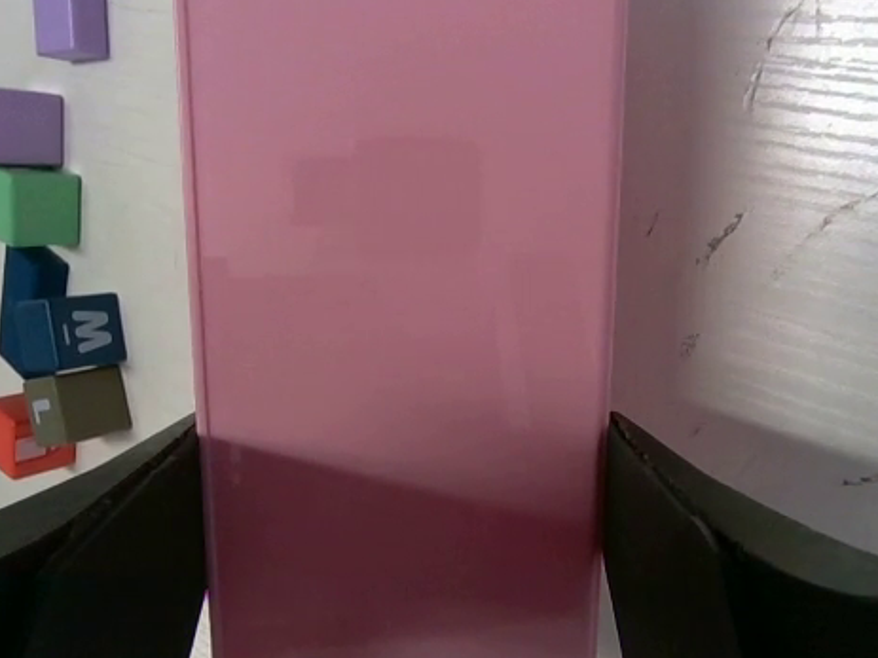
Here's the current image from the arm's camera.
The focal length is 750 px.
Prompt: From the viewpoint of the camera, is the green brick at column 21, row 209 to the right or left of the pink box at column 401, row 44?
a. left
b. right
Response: a. left

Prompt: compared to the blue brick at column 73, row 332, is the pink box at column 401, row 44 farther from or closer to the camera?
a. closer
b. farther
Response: a. closer

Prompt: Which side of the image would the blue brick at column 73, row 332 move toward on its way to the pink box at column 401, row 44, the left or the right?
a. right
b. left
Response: a. right

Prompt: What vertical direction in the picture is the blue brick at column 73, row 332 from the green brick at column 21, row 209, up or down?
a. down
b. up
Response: a. down

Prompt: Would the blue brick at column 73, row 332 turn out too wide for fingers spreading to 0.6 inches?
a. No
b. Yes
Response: b. Yes

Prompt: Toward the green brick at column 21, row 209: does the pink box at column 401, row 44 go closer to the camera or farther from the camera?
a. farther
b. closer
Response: a. farther

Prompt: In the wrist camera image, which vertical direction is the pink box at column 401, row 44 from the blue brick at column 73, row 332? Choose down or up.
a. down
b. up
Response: b. up

